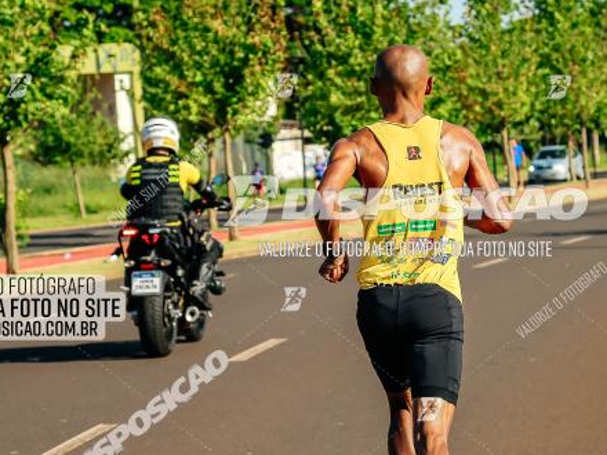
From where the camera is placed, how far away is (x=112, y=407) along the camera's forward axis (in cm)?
1036

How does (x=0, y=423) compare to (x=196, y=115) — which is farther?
(x=196, y=115)

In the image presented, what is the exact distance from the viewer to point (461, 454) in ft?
26.8

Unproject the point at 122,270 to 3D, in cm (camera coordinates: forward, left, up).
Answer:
(2366, 313, -75)

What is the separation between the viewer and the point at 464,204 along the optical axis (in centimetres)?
541

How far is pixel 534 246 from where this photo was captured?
24.5 m

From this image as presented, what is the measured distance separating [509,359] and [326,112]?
23.3 m

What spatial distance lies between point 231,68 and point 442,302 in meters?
25.5

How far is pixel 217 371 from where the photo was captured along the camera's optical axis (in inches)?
467

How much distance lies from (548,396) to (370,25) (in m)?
25.5

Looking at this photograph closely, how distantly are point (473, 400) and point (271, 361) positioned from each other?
2.83m

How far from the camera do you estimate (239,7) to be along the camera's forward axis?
31096 millimetres

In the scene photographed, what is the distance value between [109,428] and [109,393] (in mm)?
1565

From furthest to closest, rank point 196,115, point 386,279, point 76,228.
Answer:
point 76,228
point 196,115
point 386,279

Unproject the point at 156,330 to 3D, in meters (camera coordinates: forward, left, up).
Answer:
(12.72, 1.37, -0.96)

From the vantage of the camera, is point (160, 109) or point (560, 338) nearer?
point (560, 338)

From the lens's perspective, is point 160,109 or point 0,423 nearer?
point 0,423

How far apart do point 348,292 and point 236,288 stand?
6.96 ft

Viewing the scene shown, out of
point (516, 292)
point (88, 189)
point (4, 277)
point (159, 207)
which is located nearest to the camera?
point (159, 207)

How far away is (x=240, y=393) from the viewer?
420 inches

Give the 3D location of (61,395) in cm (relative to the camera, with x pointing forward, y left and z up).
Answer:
(1118, 197, -137)

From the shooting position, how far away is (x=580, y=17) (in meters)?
52.4

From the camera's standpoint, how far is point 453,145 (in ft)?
17.2
